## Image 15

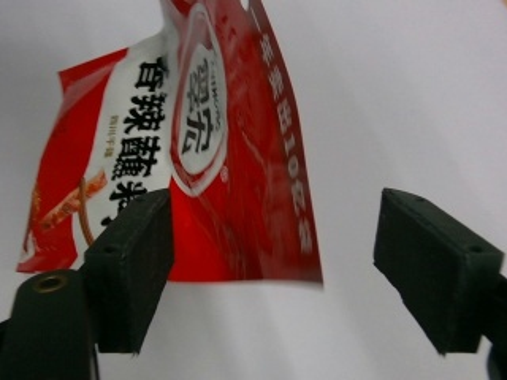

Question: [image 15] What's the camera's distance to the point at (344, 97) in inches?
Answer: 11.1 in.

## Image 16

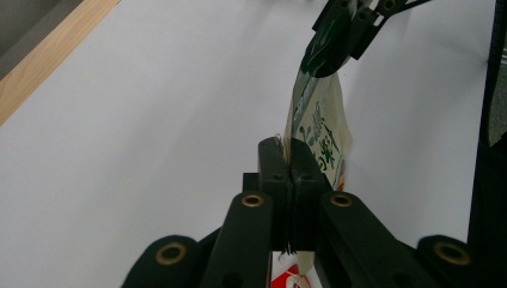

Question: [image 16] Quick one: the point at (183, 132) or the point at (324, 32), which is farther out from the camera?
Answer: The point at (183, 132).

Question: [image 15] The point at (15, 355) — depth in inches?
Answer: 1.9 in.

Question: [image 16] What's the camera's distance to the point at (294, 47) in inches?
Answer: 12.9 in.

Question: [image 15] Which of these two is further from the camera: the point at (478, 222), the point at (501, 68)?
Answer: The point at (501, 68).

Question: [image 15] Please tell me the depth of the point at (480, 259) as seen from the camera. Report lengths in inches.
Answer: 2.6 in.

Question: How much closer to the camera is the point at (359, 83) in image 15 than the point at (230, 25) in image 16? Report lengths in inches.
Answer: 2.5 in.

